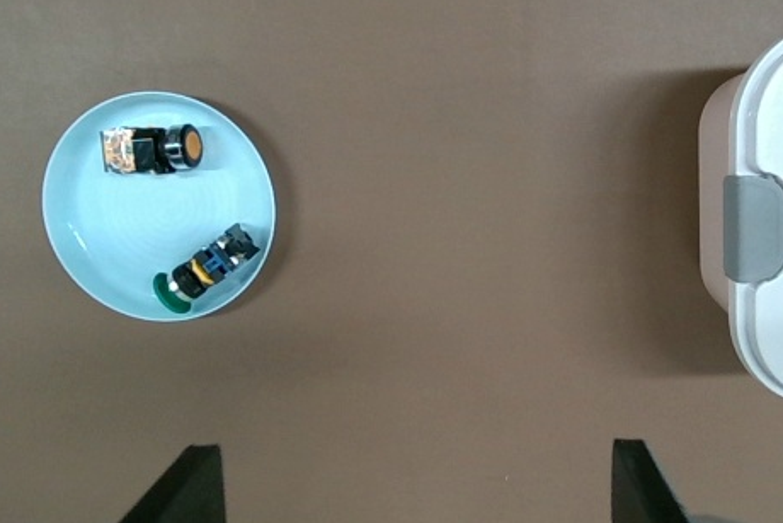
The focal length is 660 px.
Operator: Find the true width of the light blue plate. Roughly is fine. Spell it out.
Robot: nineteen centimetres
